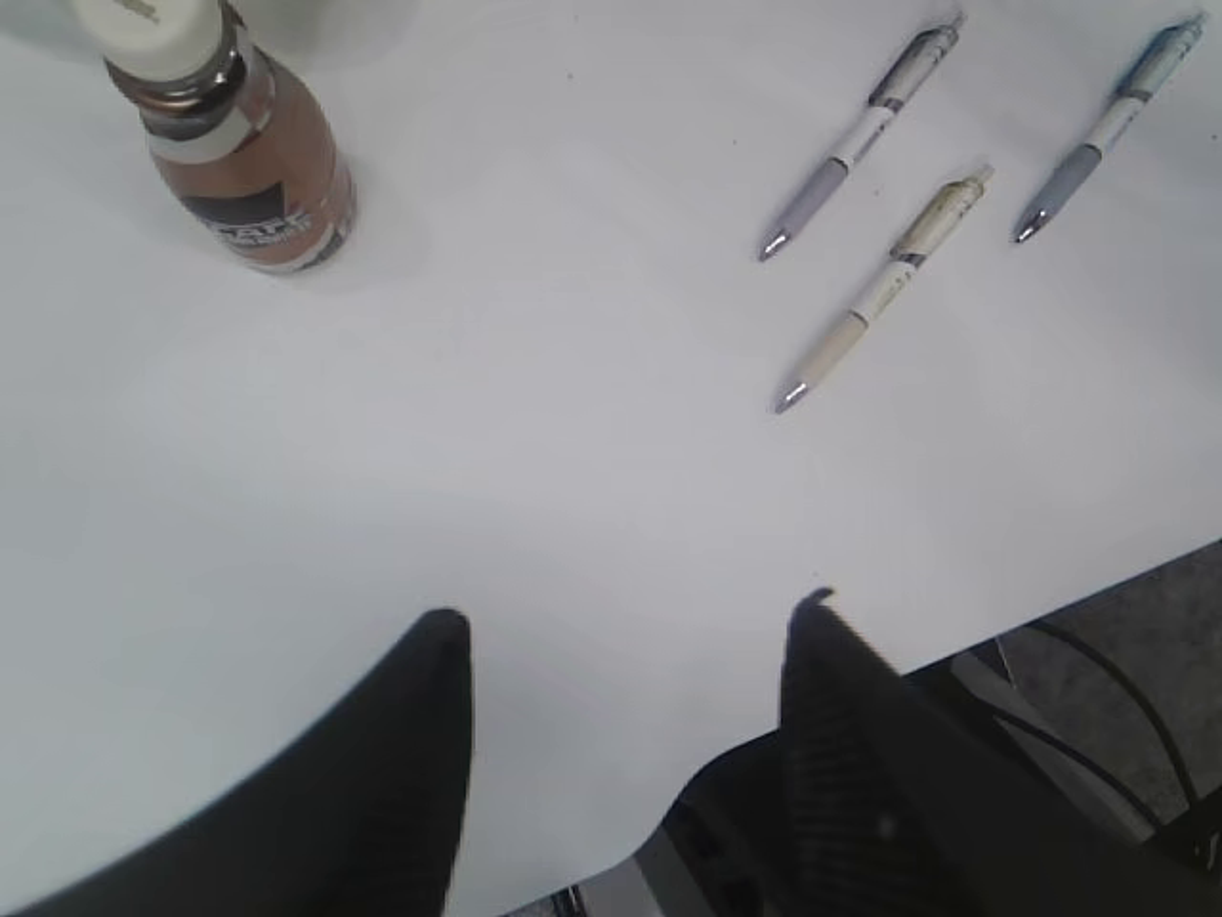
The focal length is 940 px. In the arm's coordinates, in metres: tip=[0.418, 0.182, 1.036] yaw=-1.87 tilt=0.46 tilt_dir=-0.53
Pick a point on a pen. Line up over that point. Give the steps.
Pen: pixel (957, 199)
Going straight down, the gripper lands at: (546, 556)
Error right in the image ≈ 0.179 m
Error up in the image ≈ 0.158 m
Image right, in the arm's axes = (cos(yaw), sin(yaw)) = (cos(-1.87), sin(-1.87)) = (-0.295, -0.956)
Image up, in the arm's axes = (-sin(yaw), cos(yaw)) = (0.956, -0.295)
Move = error right × image right + error up × image up = 0.179 × (-0.295, -0.956) + 0.158 × (0.956, -0.295) = (0.098, -0.218) m
Target = tip + move = (0.418, 0.182) + (0.098, -0.218) = (0.516, -0.036) m
Distance to move = √(0.098² + (-0.218)²) = 0.239 m
Lined up to begin with (within 0.02 m)? 0.239 ≥ 0.02, so no
